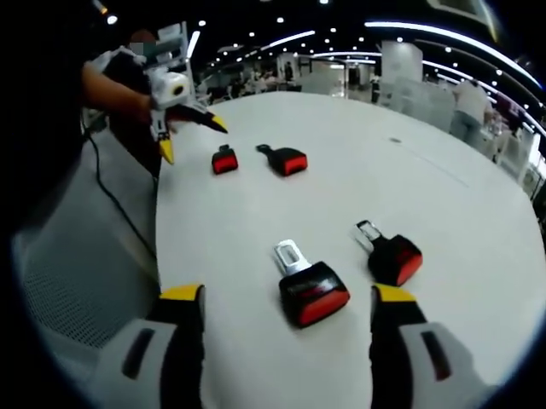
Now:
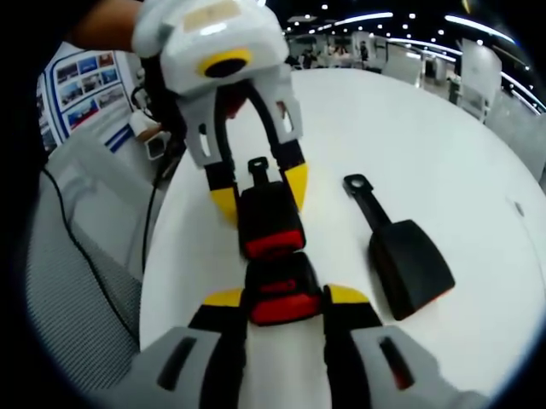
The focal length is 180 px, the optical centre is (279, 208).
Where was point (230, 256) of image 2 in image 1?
[208, 179]
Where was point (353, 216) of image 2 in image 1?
[261, 157]
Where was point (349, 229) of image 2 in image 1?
[259, 160]
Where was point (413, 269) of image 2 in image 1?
[283, 154]
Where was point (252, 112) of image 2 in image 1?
[199, 133]
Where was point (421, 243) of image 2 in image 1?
[287, 149]
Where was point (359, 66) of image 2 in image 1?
[284, 86]
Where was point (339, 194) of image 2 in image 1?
[254, 153]
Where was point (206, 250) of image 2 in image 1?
[195, 182]
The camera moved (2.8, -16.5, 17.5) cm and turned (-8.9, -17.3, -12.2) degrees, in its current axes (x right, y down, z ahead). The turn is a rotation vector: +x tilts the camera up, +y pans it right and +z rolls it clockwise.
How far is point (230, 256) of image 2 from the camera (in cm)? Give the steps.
Match in image 1: (208, 179)
Lens distortion: too large to triangulate
Estimated depth ≈ 15.5 cm
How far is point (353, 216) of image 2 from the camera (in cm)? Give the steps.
Match in image 1: (261, 157)
Lens distortion: small
Without the rotation = (261, 157) rotated by (8.9, 17.3, 12.2) degrees = (332, 126)
Parallax in y = 126 − 216 = -90 px
Pixels from centre = 126 − 208 = -82 px
Depth = (focal length × move down − pixels from centre × move ahead) ÷ parallax = (180 × (-16.5) − (-82) × 17.5) ÷ (-90) = (-2970 − (-1435)) ÷ (-90) = -1535 ÷ (-90) = 17.1 cm
